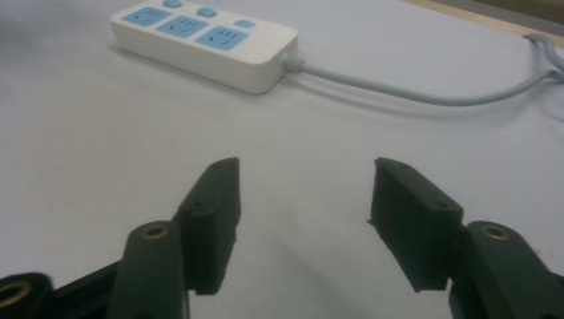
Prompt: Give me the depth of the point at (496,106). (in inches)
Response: about 9.3 in

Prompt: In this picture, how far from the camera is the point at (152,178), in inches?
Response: about 7.0 in

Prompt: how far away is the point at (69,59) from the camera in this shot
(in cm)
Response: about 26.5 cm

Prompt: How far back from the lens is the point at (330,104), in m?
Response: about 0.232 m

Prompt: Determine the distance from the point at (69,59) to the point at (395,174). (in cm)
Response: about 30.7 cm

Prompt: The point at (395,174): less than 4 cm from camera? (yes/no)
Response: no

